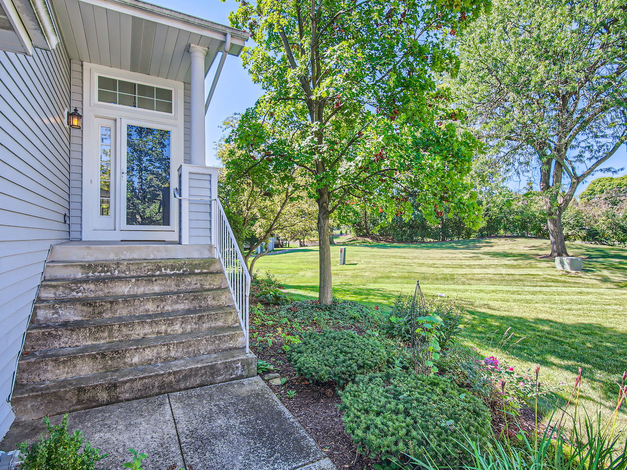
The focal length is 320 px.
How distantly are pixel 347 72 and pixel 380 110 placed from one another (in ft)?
3.83

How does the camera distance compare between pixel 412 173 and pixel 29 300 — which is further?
pixel 412 173

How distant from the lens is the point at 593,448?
1.81 metres

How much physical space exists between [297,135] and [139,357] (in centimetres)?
485

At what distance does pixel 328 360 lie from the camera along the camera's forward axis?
319cm

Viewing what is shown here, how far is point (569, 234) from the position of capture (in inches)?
754

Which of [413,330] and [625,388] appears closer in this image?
[625,388]

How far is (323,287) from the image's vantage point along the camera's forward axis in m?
6.67

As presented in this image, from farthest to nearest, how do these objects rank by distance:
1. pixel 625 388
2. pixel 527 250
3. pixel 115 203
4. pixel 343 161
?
pixel 527 250 → pixel 343 161 → pixel 115 203 → pixel 625 388

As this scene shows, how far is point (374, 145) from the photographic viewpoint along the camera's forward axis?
15.5 ft

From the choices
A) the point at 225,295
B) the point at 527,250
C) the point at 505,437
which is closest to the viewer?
the point at 505,437

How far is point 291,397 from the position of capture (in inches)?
116

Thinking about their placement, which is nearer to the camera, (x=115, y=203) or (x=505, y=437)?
(x=505, y=437)

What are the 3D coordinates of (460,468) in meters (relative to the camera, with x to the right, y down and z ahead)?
(0.86, 1.37, 1.88)

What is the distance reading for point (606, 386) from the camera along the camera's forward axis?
384 cm

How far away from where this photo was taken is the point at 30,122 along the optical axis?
3.03 metres

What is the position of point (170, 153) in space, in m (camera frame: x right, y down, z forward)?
(-2.37, -1.35, 5.34)

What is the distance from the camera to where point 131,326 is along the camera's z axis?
10.3ft

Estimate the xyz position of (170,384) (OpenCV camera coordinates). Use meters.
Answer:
(-1.27, 1.32, 2.86)

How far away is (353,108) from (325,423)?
518cm

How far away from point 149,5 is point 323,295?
5.36 meters

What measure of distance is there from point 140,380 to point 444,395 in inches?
99.5

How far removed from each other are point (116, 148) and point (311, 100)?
3503mm
